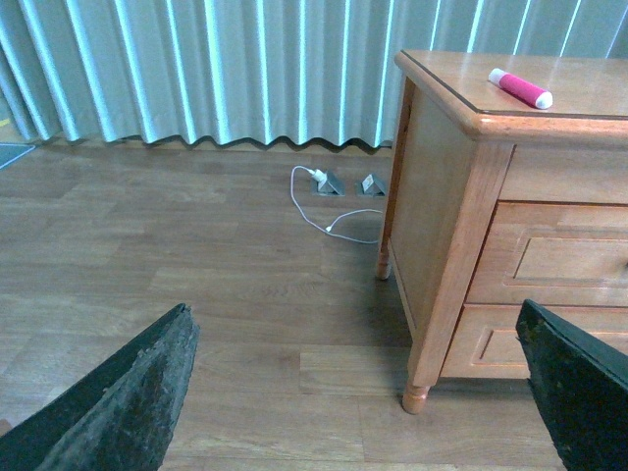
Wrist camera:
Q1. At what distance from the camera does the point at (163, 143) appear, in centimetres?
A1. 167.8 cm

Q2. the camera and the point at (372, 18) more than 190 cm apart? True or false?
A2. False

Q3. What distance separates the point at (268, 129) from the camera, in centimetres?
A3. 161.1 cm

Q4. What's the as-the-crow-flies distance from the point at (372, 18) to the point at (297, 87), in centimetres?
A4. 36.2 cm

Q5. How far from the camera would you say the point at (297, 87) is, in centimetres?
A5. 151.5 cm

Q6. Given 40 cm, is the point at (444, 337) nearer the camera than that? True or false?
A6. False

